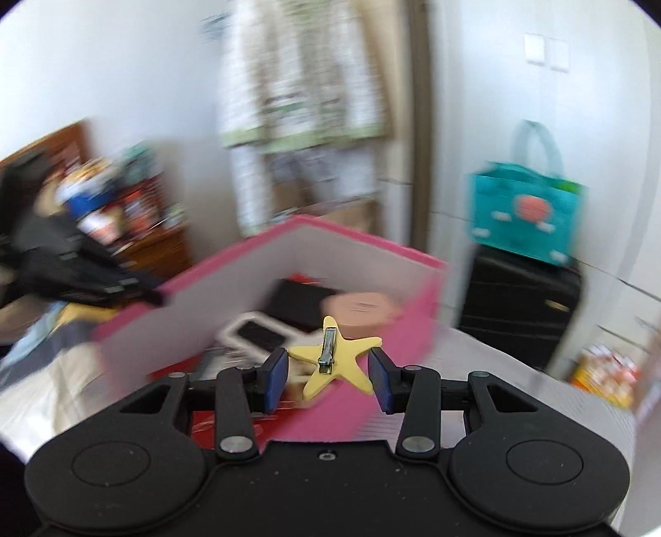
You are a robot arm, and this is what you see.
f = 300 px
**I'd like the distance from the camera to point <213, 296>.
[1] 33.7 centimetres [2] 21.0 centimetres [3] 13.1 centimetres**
[1]

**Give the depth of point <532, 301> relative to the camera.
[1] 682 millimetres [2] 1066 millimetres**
[1]

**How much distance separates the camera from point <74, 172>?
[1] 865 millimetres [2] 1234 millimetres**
[1]

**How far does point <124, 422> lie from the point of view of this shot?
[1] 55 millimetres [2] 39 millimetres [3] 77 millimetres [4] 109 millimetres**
[1]

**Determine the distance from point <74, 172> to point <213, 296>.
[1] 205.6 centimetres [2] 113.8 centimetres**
[2]

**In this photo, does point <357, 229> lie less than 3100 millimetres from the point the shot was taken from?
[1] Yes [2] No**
[1]

